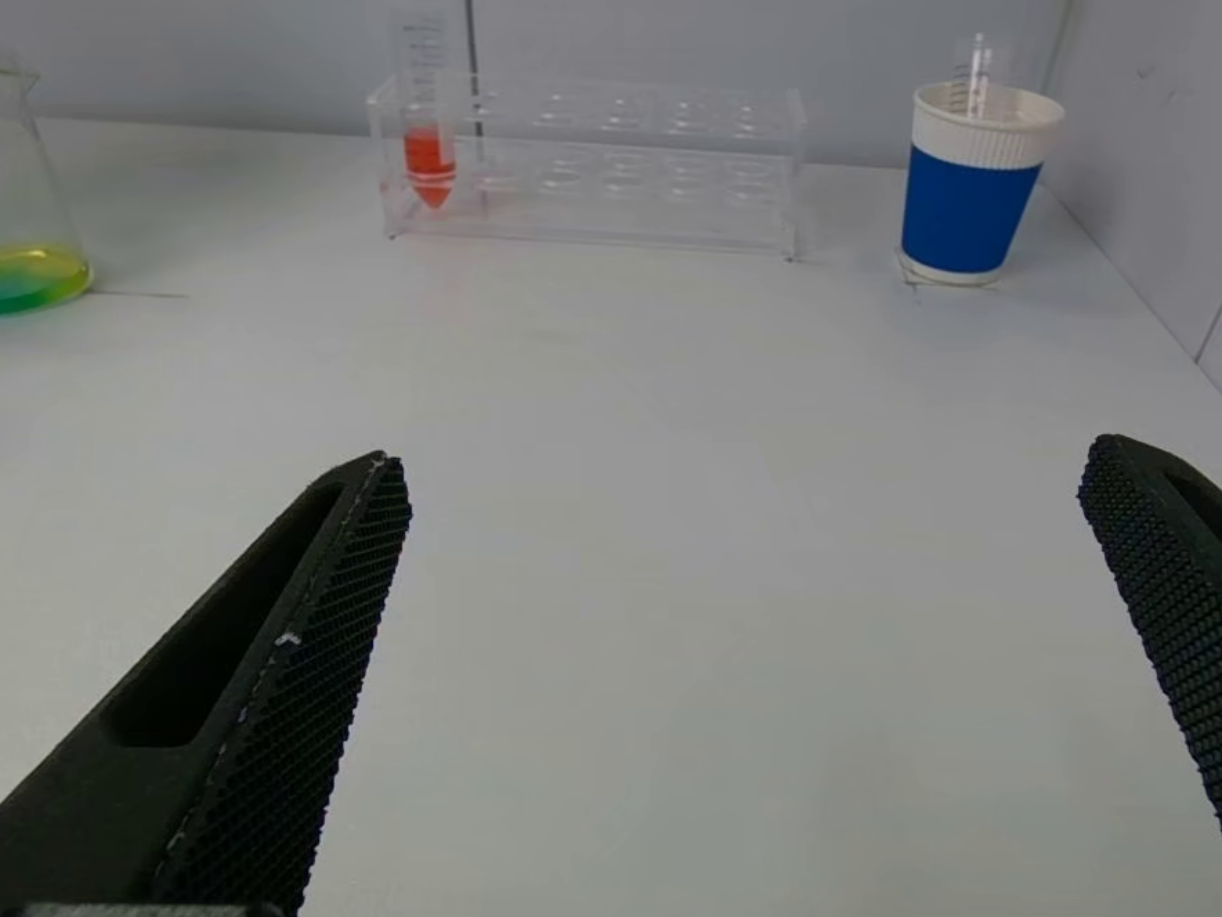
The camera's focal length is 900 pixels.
Question: What's the paper cup's width?
A. 23 mm
B. 105 mm
C. 64 mm
D. 38 mm
Answer: C

Question: Could you estimate how far the paper cup is from the camera?
A. 910 mm
B. 111 mm
C. 451 mm
D. 223 mm
Answer: C

